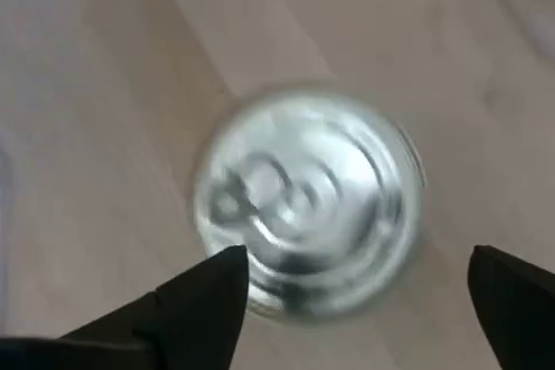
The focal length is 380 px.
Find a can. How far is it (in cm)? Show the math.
Location: (309, 204)
Edges: (303, 318), (311, 90)
Apparent span = √((311 − 303)² + (318 − 90)²) = 228 px
Real span ≈ 10.4 cm
Distance from the camera = focal length × real span ÷ apparent span = 380 × 10.4 ÷ 228 = 17.3 cm
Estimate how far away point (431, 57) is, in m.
0.170
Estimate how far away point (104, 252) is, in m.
0.189
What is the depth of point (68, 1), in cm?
21.0
